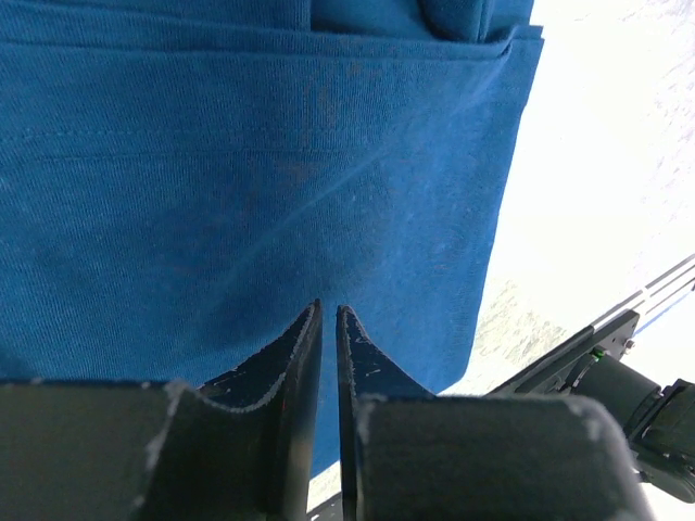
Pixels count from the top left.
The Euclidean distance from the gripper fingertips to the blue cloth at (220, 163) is 63 millimetres.
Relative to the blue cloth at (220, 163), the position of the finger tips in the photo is lower.
